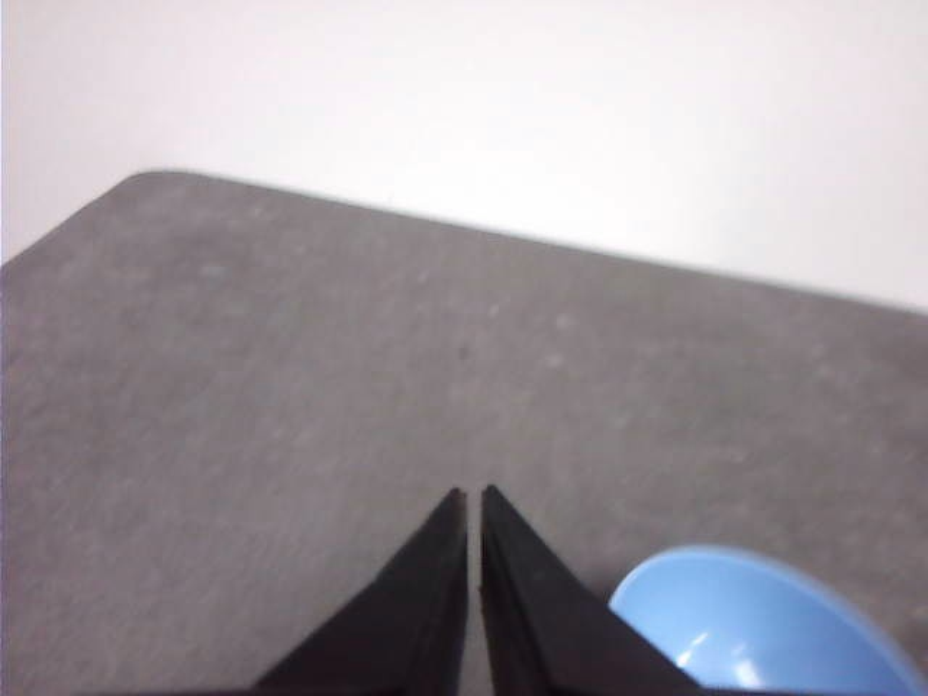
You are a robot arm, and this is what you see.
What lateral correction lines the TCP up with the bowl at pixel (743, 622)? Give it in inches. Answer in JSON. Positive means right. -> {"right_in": 4.9}
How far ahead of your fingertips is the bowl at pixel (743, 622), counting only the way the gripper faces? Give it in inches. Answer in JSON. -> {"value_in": 5.5}
